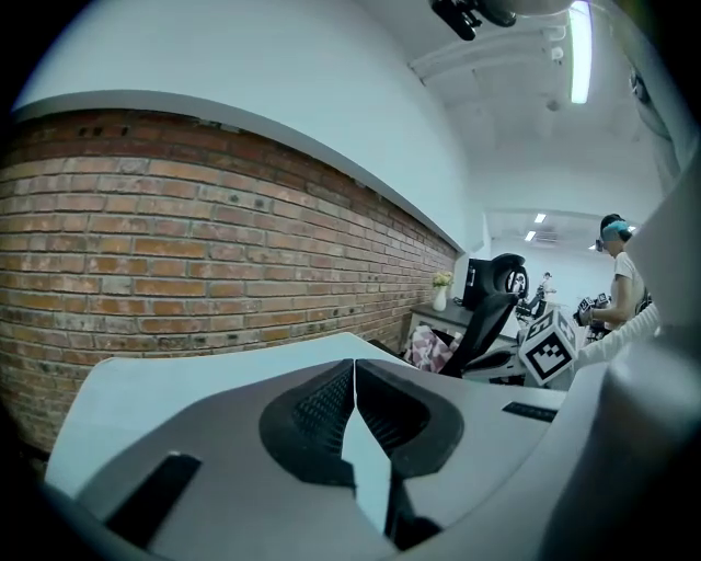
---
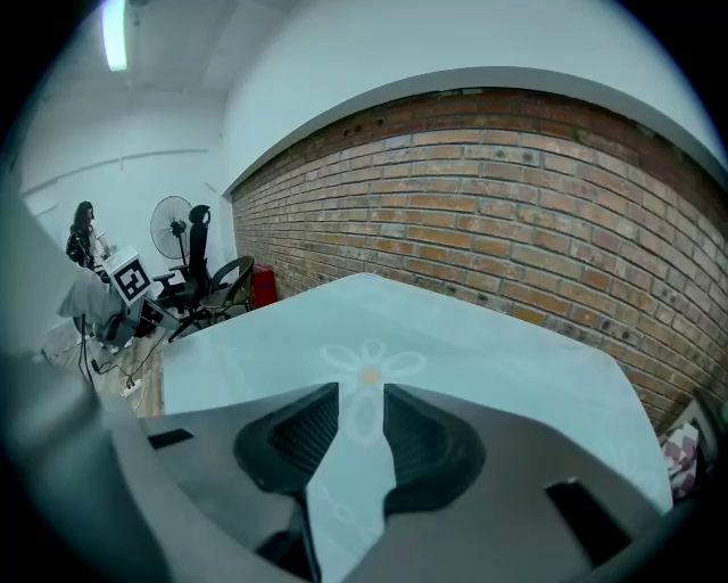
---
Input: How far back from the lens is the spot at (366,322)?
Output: 32.9 centimetres.
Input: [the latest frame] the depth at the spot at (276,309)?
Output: Roughly 35.3 centimetres from the viewpoint.
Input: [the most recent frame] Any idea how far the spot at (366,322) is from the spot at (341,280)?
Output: Best guess: 24.8 centimetres.
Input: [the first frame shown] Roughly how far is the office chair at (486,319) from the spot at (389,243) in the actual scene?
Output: About 70.6 centimetres.
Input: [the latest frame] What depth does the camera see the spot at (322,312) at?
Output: Close to 35.3 centimetres.
